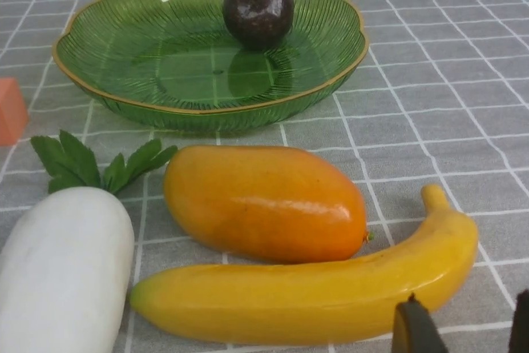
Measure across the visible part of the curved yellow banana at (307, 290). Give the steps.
Physical span ≈ 16.0 cm
Opposite edges: (174, 334), (478, 236)
Span in the image = sqrt((478 - 174)^2 + (334 - 236)^2) = 319 px
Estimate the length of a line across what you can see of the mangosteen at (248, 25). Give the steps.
Physical span ≈ 5.8 cm
Opposite edges: (225, 25), (291, 25)
Span in the image = 291 - 225 = 66 px
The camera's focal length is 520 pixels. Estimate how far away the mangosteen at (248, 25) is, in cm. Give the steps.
Distance from the camera = focal length * physical span / span in the image = 520 * 5.8 / 66 = 45.7 cm
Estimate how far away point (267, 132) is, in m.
0.39
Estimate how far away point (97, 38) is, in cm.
44.4
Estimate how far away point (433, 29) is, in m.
0.51
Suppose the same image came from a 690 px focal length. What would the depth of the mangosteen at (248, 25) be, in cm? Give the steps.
Distance from the camera = focal length * physical span / span in the image = 690 * 5.8 / 66 = 60.6 cm
